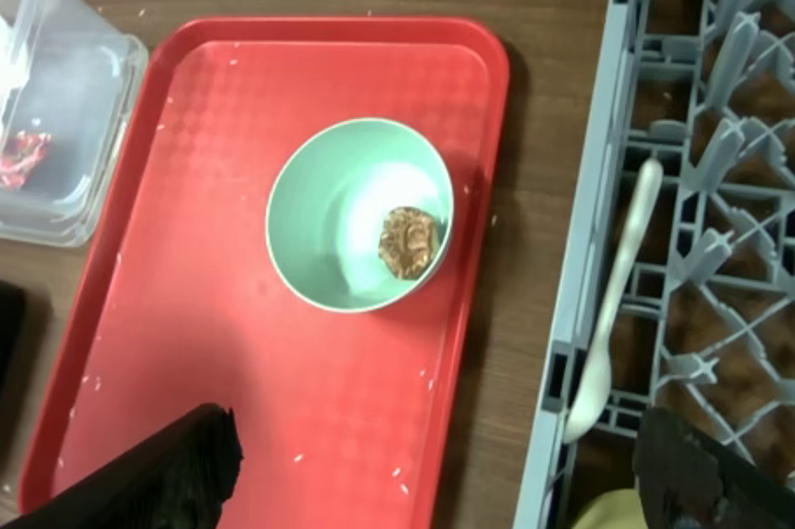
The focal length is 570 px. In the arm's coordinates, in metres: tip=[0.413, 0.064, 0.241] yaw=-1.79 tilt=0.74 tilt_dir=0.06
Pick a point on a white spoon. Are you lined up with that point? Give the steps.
White spoon: pixel (590, 400)
Where the gripper would land if it went straight down: (540, 399)
Error right in the picture ≈ 0.028 m
Error up in the picture ≈ 0.001 m
Picture right, in the arm's axes = (cos(yaw), sin(yaw)) = (cos(-1.79), sin(-1.79)) = (-0.217, -0.976)
Picture up, in the arm's axes = (-sin(yaw), cos(yaw)) = (0.976, -0.217)
Move = error right × picture right + error up × picture up = 0.028 × (-0.217, -0.976) + 0.001 × (0.976, -0.217) = (-0.005, -0.028) m
Goal = tip + move = (0.413, 0.064) + (-0.005, -0.028) = (0.408, 0.036) m
Distance to move = √((-0.005)² + (-0.028)²) = 0.028 m
Lined up (within 0.02 m)? 0.028 ≥ 0.02, so no
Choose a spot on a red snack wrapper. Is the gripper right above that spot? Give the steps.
Red snack wrapper: pixel (11, 163)
Where the gripper would land if it went straight down: (540, 399)
Error right in the picture ≈ -0.352 m
Error up in the picture ≈ 0.153 m
Picture right, in the arm's axes = (cos(yaw), sin(yaw)) = (cos(-1.79), sin(-1.79)) = (-0.217, -0.976)
Picture up, in the arm's axes = (-sin(yaw), cos(yaw)) = (0.976, -0.217)
Move = error right × picture right + error up × picture up = -0.352 × (-0.217, -0.976) + 0.153 × (0.976, -0.217) = (0.226, 0.310) m
Goal = tip + move = (0.413, 0.064) + (0.226, 0.310) = (0.639, 0.374) m
Distance to move = √(0.226² + 0.310²) = 0.384 m
Lined up (within 0.02 m)? 0.384 ≥ 0.02, so no
